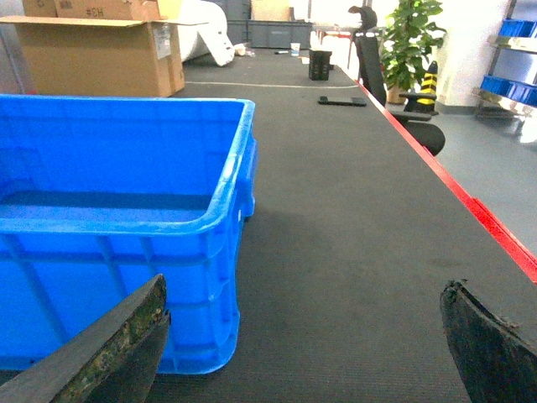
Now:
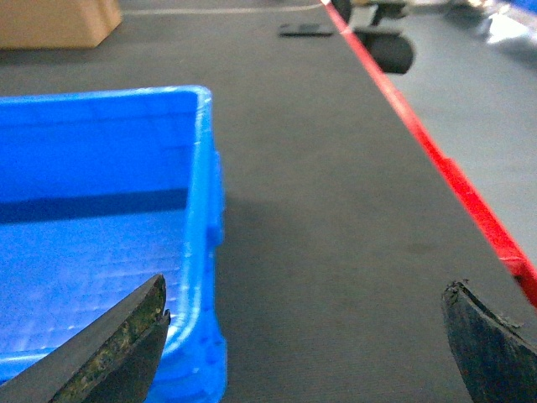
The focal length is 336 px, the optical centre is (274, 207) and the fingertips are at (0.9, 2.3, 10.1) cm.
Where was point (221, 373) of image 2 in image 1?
[231, 339]
